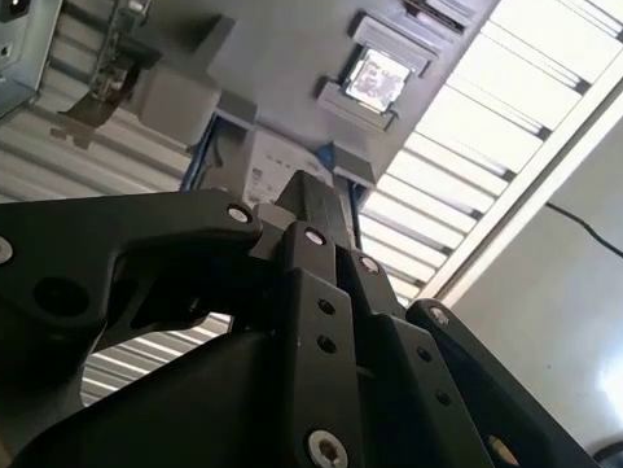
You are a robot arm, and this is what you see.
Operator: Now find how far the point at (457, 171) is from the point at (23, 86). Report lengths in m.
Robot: 0.315 meters or so.
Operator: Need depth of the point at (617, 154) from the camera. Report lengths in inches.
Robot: Somewhere near 48.7 inches.
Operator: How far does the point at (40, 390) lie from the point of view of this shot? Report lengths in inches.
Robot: Looks like 2.7 inches.
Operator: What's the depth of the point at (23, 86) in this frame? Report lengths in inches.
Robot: Estimated at 13.1 inches.
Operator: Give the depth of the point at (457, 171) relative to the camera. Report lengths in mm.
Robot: Depth: 393 millimeters.
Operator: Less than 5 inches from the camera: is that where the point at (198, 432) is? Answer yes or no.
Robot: Yes
